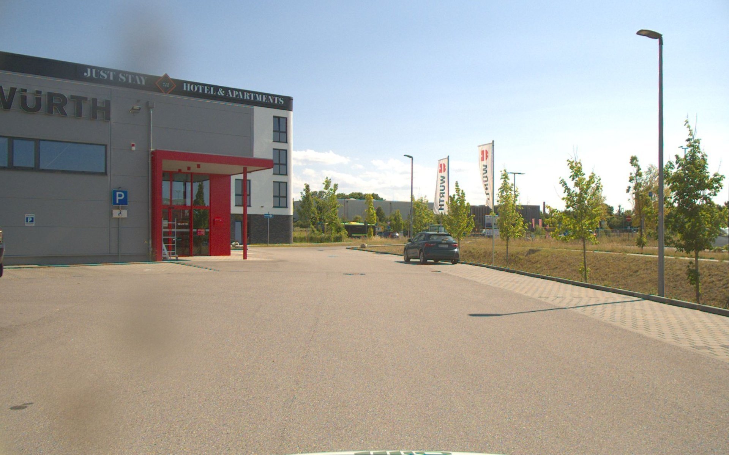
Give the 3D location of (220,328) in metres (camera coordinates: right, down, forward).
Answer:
(-2.26, 1.52, 9.25)

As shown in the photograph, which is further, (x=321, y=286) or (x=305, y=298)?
(x=321, y=286)

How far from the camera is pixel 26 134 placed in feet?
74.3

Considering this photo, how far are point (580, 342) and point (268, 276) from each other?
12490mm

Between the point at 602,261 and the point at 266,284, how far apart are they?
66.8 ft

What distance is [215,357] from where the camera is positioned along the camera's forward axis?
23.6 feet

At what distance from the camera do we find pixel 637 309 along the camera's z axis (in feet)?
38.5

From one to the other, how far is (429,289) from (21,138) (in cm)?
1668

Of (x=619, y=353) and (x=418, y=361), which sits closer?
(x=418, y=361)

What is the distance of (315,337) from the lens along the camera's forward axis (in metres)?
8.59

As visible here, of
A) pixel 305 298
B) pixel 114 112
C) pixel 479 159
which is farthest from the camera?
pixel 479 159

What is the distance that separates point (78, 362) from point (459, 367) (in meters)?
4.25

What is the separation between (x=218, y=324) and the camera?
31.8 feet

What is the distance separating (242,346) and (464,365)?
113 inches

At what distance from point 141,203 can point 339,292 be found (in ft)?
45.5

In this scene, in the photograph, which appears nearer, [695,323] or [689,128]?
[695,323]

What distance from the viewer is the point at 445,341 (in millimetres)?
8374

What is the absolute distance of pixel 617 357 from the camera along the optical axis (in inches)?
290

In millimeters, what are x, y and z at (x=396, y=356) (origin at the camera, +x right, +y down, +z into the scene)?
(321, 1527, 7402)

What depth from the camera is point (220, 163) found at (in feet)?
87.1

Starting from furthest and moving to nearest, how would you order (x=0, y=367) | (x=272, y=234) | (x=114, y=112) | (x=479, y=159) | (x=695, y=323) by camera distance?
(x=272, y=234) > (x=479, y=159) > (x=114, y=112) > (x=695, y=323) > (x=0, y=367)

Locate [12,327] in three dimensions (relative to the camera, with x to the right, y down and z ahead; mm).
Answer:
(-5463, 1502, 9351)

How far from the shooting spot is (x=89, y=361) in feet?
22.8
